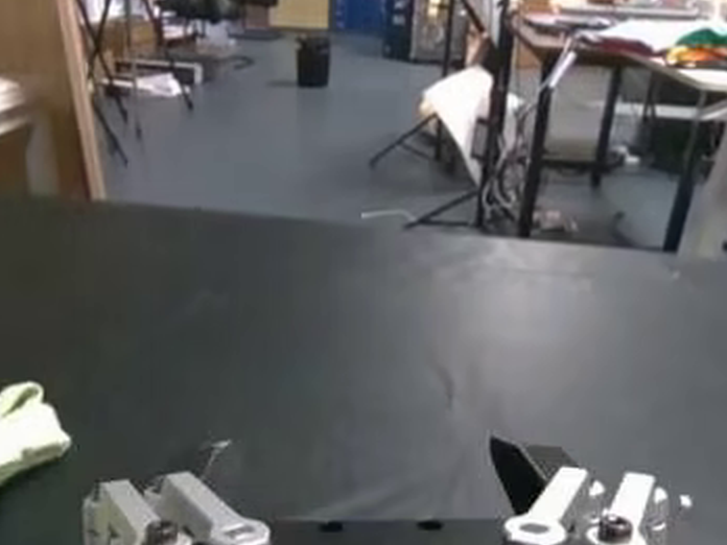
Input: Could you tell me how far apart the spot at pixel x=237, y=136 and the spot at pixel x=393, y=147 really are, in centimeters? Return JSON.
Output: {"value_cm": 91.6}
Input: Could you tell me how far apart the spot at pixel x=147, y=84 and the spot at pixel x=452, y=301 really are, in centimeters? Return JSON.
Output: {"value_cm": 460.0}
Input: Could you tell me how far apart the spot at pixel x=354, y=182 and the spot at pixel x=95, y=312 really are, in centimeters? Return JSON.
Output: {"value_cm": 281.1}
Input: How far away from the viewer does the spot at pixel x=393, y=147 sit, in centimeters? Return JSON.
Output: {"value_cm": 360.3}
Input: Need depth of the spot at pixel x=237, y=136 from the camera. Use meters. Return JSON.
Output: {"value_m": 3.872}
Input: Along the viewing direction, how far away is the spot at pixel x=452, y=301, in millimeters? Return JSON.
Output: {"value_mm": 518}
